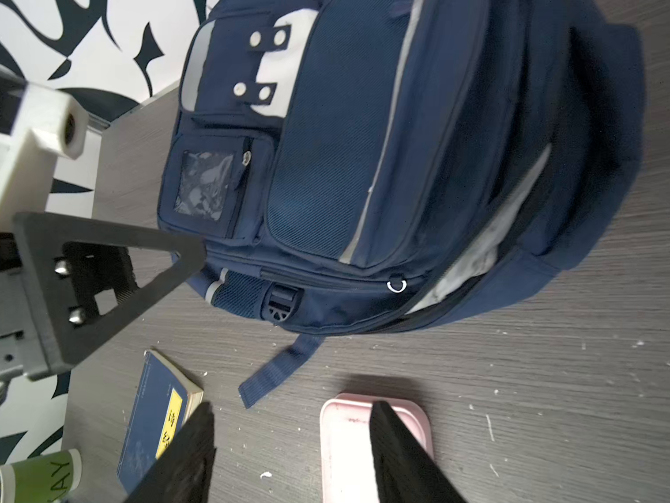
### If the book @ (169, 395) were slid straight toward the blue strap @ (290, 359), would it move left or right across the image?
right

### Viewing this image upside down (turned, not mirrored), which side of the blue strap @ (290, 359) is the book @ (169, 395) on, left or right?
right

